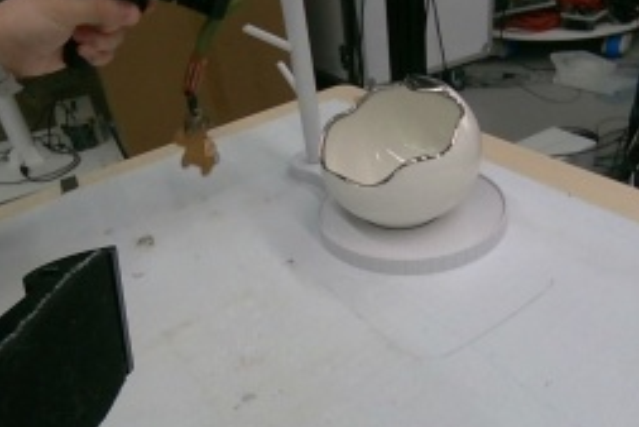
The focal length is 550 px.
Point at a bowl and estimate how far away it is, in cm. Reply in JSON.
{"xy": [400, 145], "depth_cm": 49.4}
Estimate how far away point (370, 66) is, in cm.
200.1
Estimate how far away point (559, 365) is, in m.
0.34
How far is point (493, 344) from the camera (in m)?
0.36
